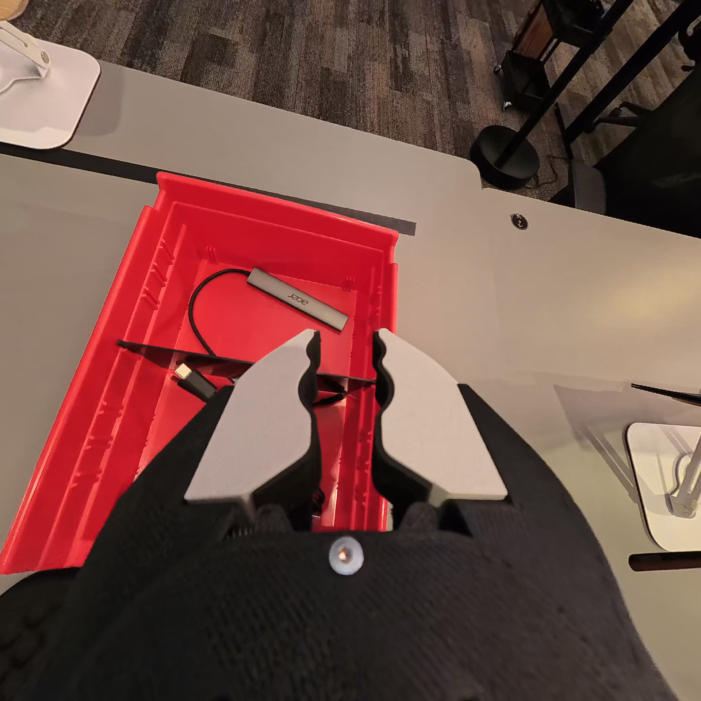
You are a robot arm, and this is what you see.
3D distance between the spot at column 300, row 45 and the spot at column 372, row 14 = 25.2 inches
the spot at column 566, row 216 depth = 22.2 inches
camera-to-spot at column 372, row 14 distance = 71.0 inches
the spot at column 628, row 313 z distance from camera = 20.5 inches
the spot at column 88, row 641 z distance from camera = 1.7 inches
